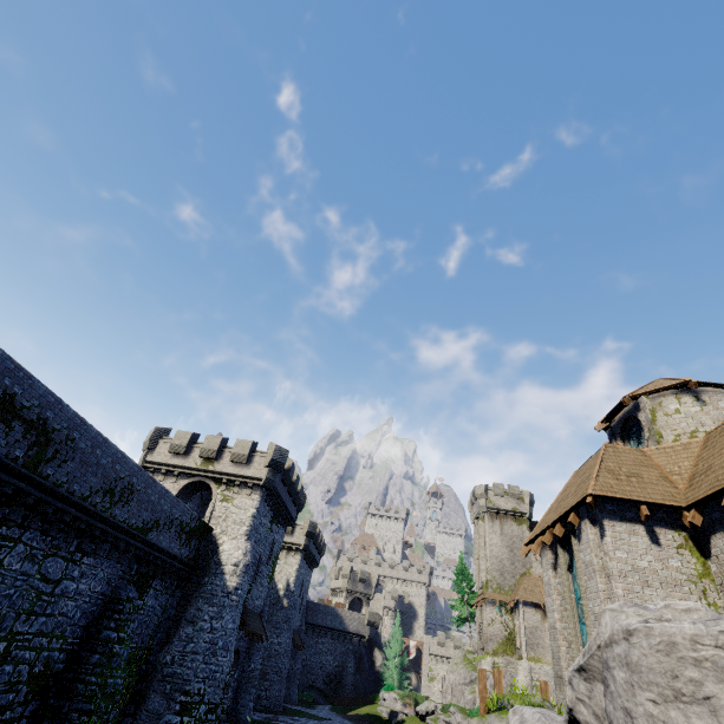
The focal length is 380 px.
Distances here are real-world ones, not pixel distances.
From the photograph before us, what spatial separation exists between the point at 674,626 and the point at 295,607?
142 ft

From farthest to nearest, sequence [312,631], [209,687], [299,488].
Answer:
[312,631] → [299,488] → [209,687]

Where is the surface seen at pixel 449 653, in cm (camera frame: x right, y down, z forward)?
(1554, 5204, 6621)

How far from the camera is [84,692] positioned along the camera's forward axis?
50.5ft

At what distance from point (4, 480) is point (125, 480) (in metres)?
5.59

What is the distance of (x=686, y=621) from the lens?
6075mm

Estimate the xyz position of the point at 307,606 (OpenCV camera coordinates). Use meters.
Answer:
(-7.72, 35.01, 53.44)

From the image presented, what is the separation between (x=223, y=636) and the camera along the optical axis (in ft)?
74.0

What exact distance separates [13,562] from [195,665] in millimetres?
13306

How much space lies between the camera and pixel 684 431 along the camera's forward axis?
50.1 ft

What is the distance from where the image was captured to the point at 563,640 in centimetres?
1397

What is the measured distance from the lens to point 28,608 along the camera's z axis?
13.9m

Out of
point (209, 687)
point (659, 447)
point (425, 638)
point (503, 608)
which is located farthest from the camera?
point (425, 638)

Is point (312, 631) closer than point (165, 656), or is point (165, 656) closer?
point (165, 656)

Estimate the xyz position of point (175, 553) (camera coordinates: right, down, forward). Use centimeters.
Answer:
(-1094, 1130, 2214)

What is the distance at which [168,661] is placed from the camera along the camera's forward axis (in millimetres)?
21444

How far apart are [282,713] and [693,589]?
38.2m

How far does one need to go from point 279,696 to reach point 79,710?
27789 mm

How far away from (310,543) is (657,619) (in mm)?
42362

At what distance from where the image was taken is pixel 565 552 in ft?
49.1

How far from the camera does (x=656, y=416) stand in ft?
53.6

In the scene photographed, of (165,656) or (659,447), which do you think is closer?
(659,447)

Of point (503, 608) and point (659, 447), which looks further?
point (503, 608)
